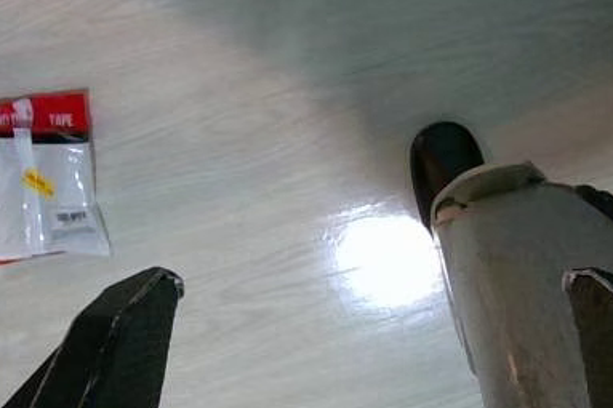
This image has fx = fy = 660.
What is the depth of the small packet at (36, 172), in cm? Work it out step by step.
True size ~ 15.5 cm
Opposite edges: (28, 96), (45, 254)
Size in pixels = sqrt((45 - 28)**2 + (254 - 96)**2) = 159 px
Distance = focal length * true size / size in pixels = 660 * 15.5 / 159 = 64.3 cm
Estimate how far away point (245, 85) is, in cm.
61.4
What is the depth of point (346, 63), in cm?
59.8
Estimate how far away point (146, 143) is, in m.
0.622
